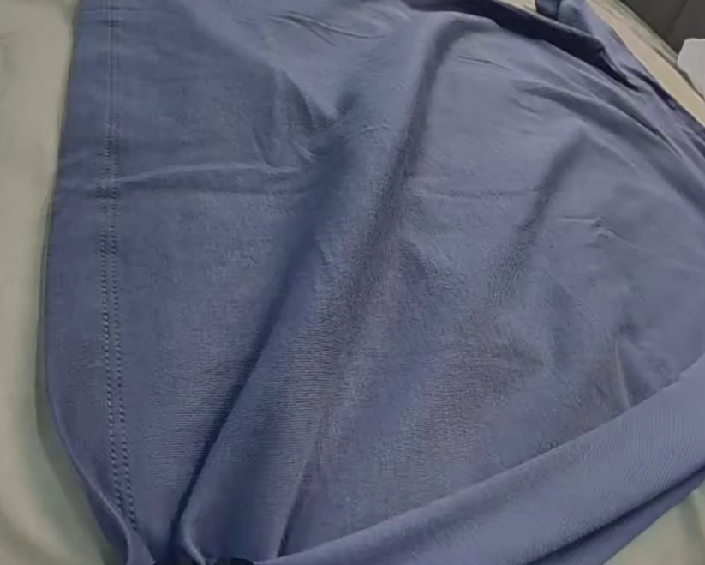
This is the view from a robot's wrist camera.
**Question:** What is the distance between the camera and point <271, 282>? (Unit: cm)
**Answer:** Approximately 18.0cm.

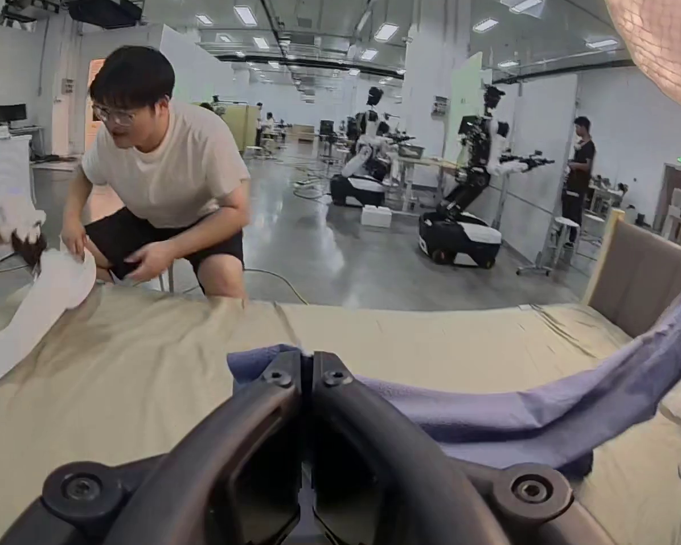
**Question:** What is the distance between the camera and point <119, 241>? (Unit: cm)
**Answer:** Approximately 95.4cm.

